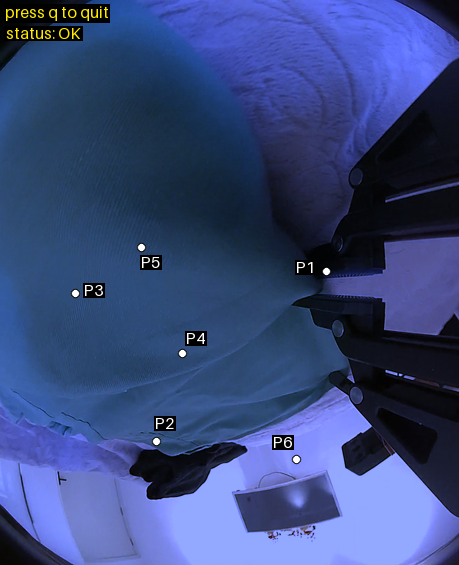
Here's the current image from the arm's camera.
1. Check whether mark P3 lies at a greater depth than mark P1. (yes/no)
No.
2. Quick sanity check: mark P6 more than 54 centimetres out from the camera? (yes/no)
Yes.
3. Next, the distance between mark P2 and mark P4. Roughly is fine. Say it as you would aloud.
Twenty-four centimetres.
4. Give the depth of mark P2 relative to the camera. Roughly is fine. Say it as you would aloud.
Twenty-three centimetres.
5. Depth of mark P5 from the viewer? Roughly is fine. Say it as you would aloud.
Six centimetres.
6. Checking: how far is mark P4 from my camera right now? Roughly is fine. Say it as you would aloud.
Ten centimetres.
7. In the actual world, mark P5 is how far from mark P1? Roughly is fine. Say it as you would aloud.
Eight centimetres.
